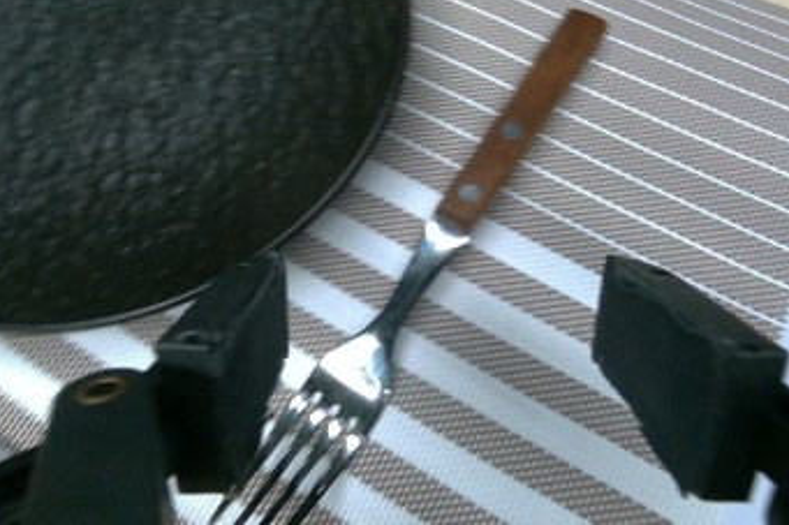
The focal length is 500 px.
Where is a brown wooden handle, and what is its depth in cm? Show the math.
Position in the image: (484, 176)
Endpoints: (506, 108), (538, 130)
Span in the image = √((538 - 506)² + (130 - 108)²) = 39 px
Real span ≈ 1.3 cm
Distance = focal length · real span / span in the image = 500 · 1.3 / 39 = 16.7 cm
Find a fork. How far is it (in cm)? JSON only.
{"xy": [329, 415], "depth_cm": 15.2}
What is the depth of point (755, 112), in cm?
18.1
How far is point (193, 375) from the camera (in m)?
0.065
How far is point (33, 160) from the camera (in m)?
0.173
